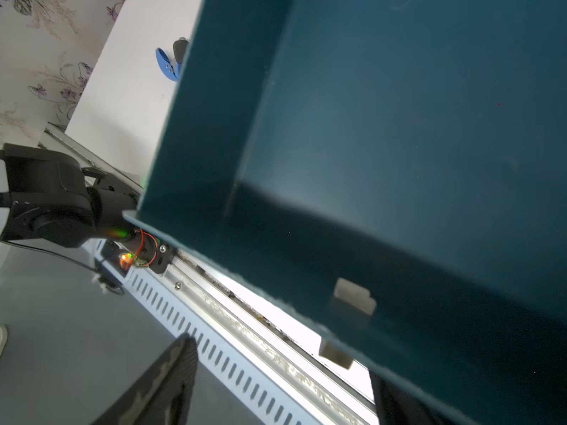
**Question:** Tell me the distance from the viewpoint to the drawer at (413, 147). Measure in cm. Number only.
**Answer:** 12.3

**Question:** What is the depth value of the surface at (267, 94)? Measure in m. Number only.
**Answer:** 0.144

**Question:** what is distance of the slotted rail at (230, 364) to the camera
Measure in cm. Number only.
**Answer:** 27.8

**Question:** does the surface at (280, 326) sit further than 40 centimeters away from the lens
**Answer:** Nope

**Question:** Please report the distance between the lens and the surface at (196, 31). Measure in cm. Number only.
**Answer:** 10.3

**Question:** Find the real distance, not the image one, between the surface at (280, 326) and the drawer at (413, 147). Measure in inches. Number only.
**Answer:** 8.7

